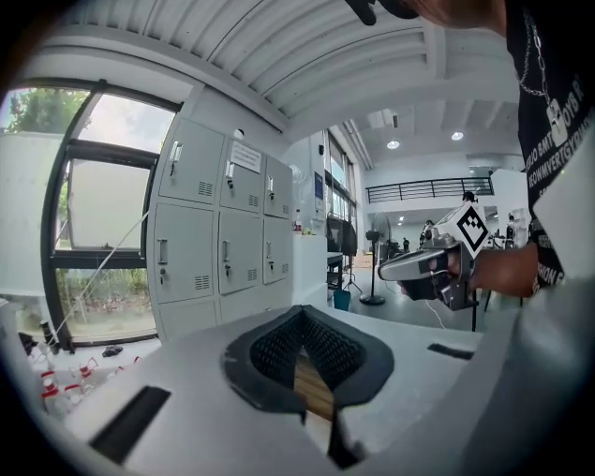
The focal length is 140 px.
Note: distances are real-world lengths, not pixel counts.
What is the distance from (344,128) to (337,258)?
4.66 m

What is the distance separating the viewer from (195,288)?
56.4cm

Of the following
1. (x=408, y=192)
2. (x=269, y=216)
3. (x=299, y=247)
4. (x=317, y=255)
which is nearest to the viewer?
(x=269, y=216)

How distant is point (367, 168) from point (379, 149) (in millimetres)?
1077

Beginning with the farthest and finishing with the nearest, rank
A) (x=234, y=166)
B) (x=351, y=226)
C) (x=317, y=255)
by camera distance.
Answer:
1. (x=351, y=226)
2. (x=317, y=255)
3. (x=234, y=166)

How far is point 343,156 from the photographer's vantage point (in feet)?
16.10

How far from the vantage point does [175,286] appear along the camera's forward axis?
19.45 inches

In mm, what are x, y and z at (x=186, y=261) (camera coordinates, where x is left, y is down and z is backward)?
(496, 108, -543)

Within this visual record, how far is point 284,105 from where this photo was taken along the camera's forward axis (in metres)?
1.43

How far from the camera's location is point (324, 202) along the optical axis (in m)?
2.62

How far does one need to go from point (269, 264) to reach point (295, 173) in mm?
894

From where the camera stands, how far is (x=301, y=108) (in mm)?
1478

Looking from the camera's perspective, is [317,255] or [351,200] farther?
[351,200]

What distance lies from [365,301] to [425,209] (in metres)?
5.31

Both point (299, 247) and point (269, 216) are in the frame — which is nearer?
point (269, 216)

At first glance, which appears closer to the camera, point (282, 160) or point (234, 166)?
point (234, 166)

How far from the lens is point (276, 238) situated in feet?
3.27

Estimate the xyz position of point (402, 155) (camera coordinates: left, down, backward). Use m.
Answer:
(-4.743, -3.770, -5.006)

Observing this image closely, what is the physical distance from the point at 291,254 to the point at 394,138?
6625mm

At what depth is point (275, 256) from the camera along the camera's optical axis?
987mm

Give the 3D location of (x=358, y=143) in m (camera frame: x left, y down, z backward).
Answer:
(-2.351, -3.663, -4.660)

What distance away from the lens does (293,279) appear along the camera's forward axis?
3.738 feet

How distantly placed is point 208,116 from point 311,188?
1.71 m
